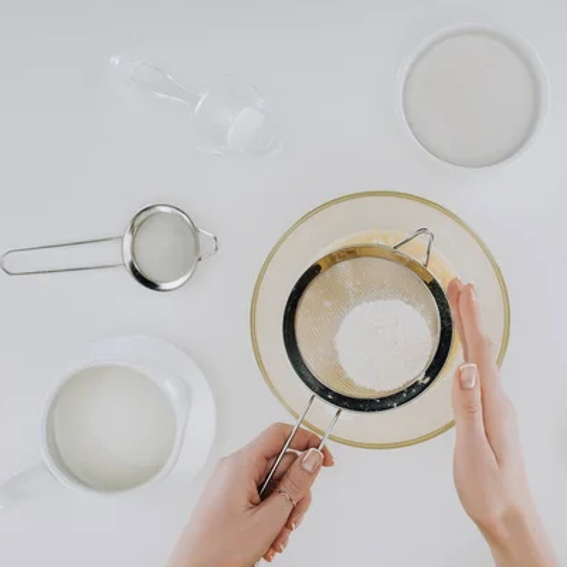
Please report the distance between the lens and the milk at pixel (111, 428).
[A] 82.2 centimetres
[B] 168.4 centimetres
Answer:
A
Please tell me the depth of the glass plate at pixel (370, 228) as seen from the camera.
[A] 46.0 centimetres
[B] 83.1 centimetres
[C] 14.1 centimetres
[D] 25.5 centimetres
Answer:
B
Could you tell me how far apart the milk at pixel (111, 428) and the metal sieve at pixel (330, 311) really are?
[A] 19.5 centimetres
[B] 38.5 centimetres
Answer:
A
I'd like the distance from the camera to the metal sieve at pixel (330, 311).
[A] 272.7 centimetres
[B] 80.6 centimetres
[C] 148.2 centimetres
[D] 501.6 centimetres
Answer:
B
